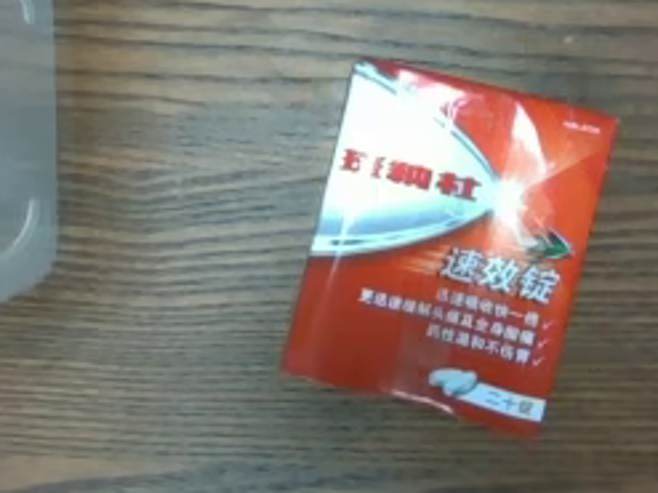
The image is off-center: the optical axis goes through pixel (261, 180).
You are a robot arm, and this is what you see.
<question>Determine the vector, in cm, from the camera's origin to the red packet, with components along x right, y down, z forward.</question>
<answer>(4.9, 1.8, 22.6)</answer>
